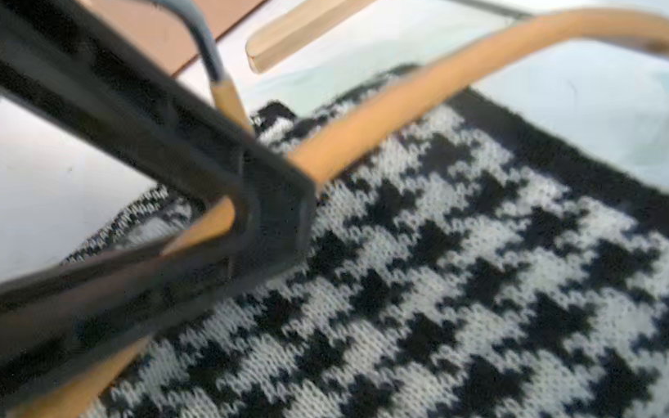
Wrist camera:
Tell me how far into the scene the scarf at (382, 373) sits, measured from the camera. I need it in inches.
7.6
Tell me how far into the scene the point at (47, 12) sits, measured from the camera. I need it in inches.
2.5
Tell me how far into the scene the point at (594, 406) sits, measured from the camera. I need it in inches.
7.1
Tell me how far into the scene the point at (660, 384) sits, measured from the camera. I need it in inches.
7.3
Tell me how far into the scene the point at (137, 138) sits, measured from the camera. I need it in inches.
3.1
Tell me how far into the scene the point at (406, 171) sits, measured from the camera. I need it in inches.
9.9
